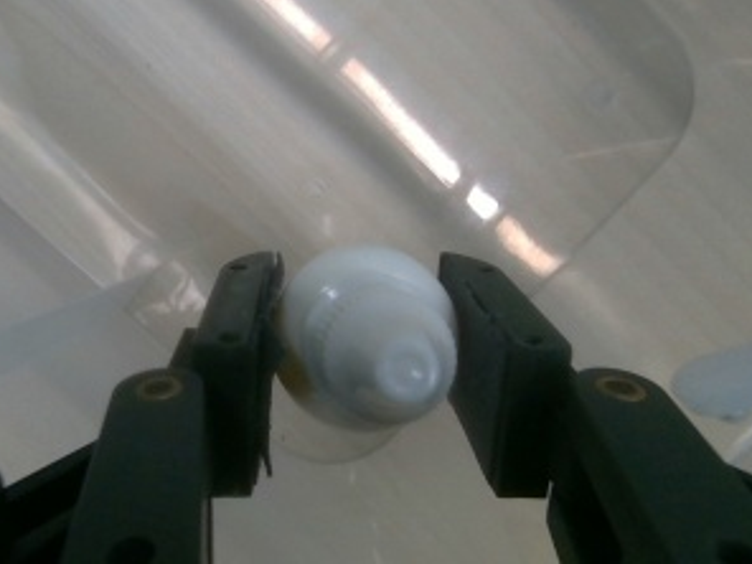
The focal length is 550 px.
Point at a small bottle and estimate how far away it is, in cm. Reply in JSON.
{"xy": [367, 313], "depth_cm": 7.8}
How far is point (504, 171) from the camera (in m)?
0.171
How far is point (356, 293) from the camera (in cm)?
8.2
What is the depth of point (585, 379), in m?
0.071
